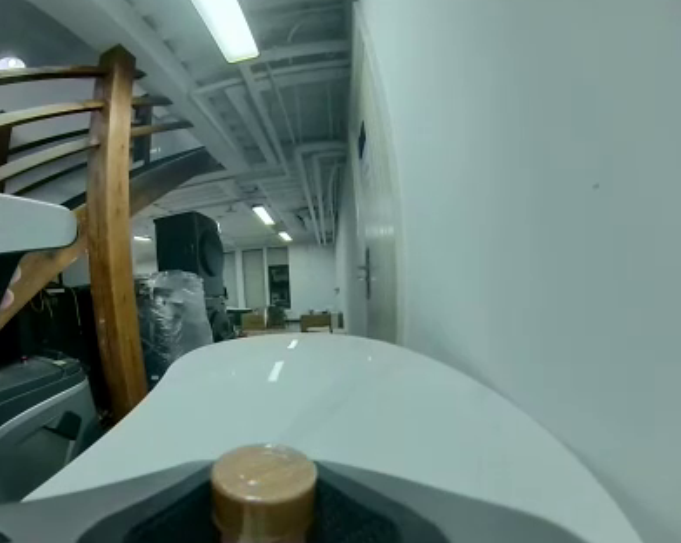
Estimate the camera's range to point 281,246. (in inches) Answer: Roughly 154.1 in
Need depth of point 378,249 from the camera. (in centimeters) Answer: Roughly 133.2 cm
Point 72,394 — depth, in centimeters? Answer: Roughly 48.6 cm
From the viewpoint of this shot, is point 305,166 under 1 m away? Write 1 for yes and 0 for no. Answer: 0
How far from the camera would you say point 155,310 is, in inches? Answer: Roughly 46.7 in
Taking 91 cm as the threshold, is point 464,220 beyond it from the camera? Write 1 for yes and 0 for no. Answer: 0
